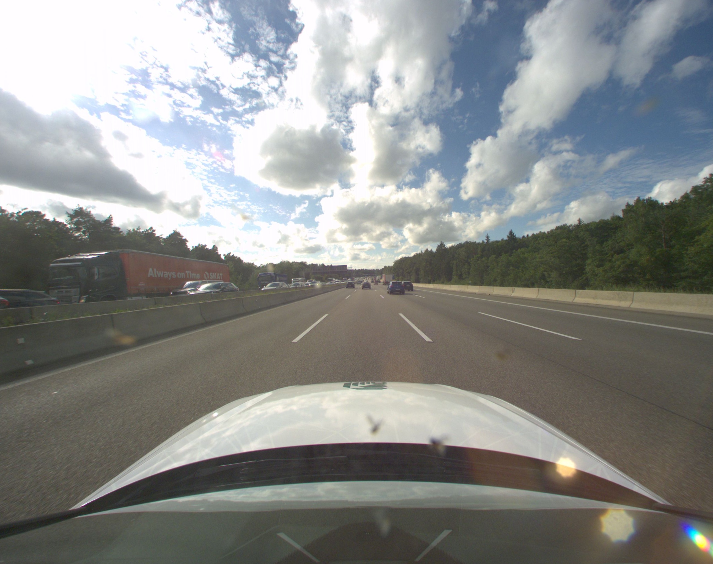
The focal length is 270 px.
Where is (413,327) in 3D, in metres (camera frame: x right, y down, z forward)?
(1.69, 1.52, 8.77)

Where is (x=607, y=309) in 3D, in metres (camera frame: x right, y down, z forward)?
(11.87, 1.37, 12.86)

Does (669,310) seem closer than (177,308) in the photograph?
No

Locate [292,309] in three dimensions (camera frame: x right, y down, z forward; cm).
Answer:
(-390, 165, 1514)

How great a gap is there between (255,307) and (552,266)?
205 ft

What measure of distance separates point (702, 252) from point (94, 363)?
57.4 metres

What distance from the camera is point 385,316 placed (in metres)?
11.8

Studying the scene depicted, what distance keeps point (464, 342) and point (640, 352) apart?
3.31 m

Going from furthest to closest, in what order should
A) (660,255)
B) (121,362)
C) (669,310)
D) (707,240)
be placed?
(660,255)
(707,240)
(669,310)
(121,362)

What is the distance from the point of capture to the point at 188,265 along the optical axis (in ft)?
81.5

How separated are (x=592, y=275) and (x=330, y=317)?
51.1m

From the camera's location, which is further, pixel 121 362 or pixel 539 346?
pixel 539 346

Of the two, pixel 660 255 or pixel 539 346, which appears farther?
pixel 660 255

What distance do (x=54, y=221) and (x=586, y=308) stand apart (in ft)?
265

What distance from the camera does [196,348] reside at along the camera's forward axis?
6353 millimetres

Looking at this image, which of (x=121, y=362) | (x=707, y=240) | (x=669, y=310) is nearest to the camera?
(x=121, y=362)

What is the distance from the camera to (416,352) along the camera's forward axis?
18.7 feet

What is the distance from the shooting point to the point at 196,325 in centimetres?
962

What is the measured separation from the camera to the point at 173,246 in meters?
71.1

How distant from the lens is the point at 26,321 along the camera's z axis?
5488 mm

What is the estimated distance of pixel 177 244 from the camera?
7331cm

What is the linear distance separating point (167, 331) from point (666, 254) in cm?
7005

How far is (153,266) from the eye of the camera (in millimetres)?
20665
